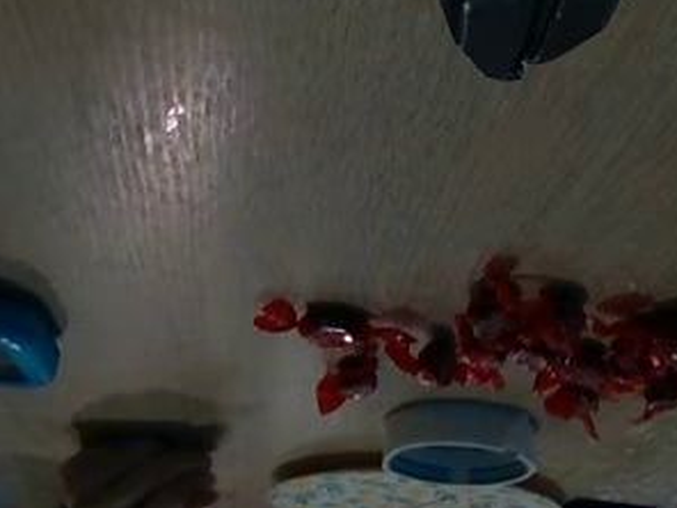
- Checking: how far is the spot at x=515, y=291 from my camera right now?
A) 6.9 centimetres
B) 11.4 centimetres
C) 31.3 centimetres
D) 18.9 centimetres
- C
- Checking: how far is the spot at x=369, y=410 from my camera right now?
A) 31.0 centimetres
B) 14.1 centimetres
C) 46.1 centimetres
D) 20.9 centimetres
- C
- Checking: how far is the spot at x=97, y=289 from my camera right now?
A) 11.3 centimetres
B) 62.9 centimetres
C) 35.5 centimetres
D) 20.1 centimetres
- C
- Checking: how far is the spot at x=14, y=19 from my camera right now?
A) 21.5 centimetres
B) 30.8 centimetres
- A
